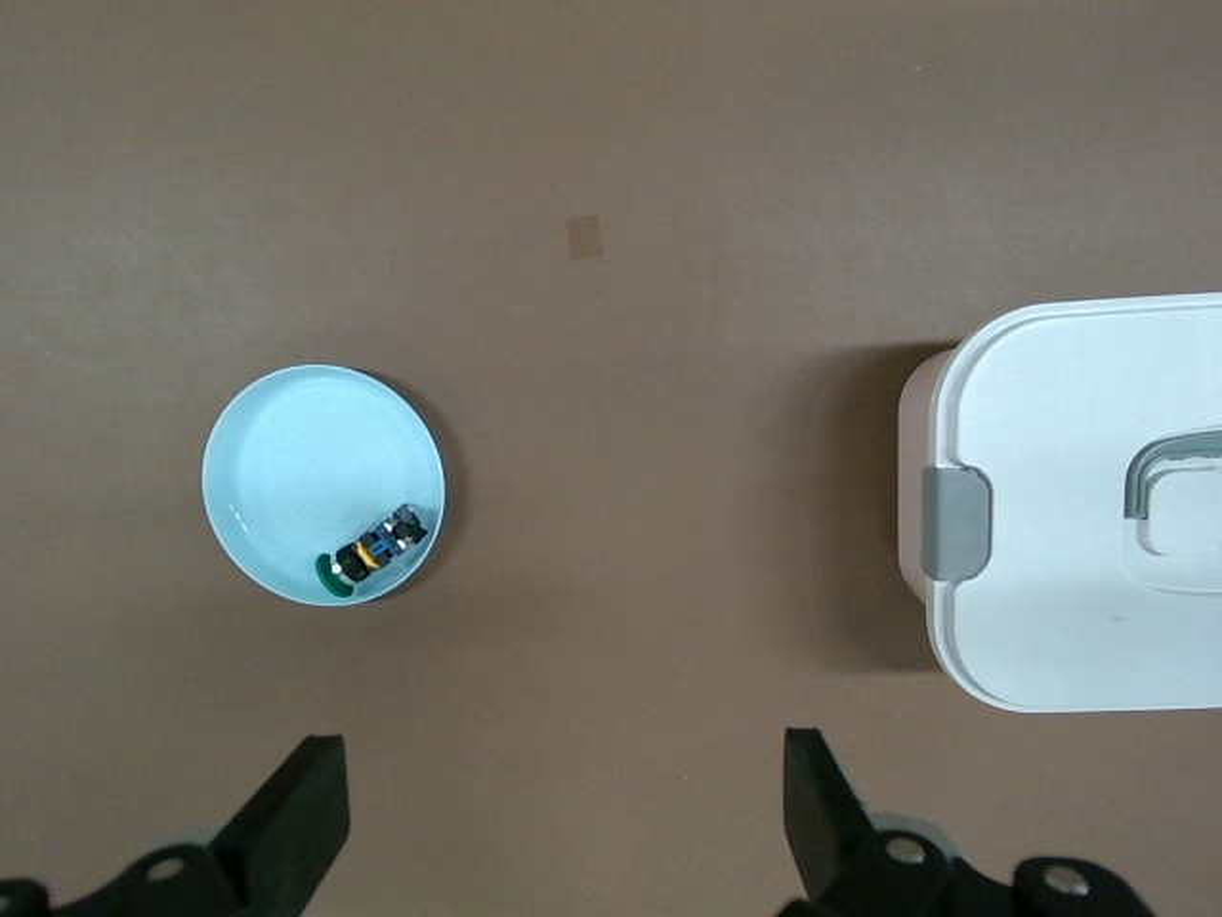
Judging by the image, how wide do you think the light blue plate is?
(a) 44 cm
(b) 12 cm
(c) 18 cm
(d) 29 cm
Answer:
(c) 18 cm
